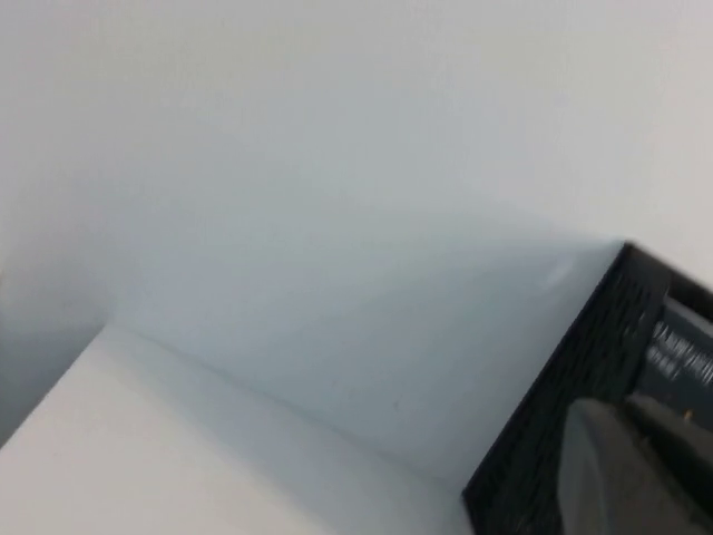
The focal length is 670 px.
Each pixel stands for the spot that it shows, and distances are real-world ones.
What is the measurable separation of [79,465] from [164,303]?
0.18 m

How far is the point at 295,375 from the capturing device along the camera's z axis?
0.62m

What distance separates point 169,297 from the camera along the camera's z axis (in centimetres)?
58.1

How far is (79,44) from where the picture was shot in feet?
1.64

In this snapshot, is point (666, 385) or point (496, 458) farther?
point (496, 458)

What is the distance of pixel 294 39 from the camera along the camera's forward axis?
1.701 feet

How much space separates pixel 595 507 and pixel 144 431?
1.494 ft

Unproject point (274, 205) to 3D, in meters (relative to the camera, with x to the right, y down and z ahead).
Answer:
(-0.065, -0.059, 0.564)

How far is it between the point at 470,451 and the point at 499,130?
1.011 ft

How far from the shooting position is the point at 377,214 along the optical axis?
57.6 cm

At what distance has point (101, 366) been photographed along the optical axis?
21.69 inches

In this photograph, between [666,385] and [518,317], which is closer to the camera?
[666,385]

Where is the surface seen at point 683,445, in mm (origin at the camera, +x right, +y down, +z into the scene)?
(45, 23, 92)

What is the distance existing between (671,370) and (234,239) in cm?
34.9

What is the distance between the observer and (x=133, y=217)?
552 mm

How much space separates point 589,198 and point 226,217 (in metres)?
0.31

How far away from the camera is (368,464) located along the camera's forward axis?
0.64 metres

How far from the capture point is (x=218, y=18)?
50.3 cm

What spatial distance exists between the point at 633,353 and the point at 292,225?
0.29 metres

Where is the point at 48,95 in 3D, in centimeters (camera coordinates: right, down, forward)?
(-22.9, -13.6, 51.1)
